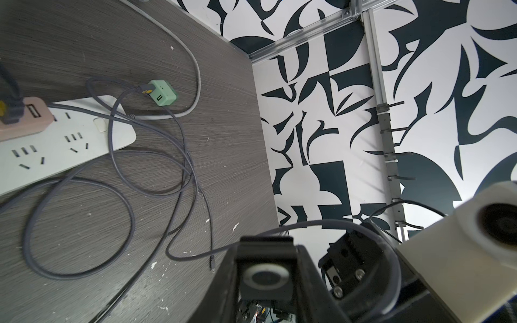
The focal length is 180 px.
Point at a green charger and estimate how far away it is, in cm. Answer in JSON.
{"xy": [164, 95], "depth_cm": 34.1}
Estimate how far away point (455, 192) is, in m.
0.574
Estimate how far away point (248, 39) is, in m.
0.700
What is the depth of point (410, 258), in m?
0.127
